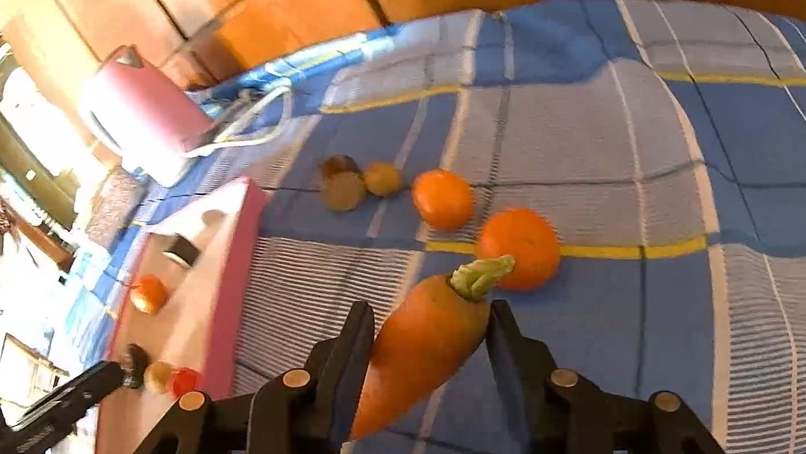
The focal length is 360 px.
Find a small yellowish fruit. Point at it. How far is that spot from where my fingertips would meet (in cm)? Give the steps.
Where the fingertips would meet: at (431, 312), depth ≈ 12.9 cm
Small yellowish fruit: at (382, 179), depth ≈ 24.7 cm
Forward = object depth - fingertip depth = 24.7 - 12.9 = 11.8 cm
Right of the fingertips ≈ -3.3 cm
Down from the fingertips ≈ -6.1 cm
Distance = sqrt(forward^2 + right^2 + down^2) = sqrt(11.8^2 + (-3.3)^2 + (-6.1)^2) = 13.7 cm
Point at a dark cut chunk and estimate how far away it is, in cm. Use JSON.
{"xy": [341, 184], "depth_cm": 25.1}
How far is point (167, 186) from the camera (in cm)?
48.4
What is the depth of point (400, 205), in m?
0.250
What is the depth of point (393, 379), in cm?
10.6
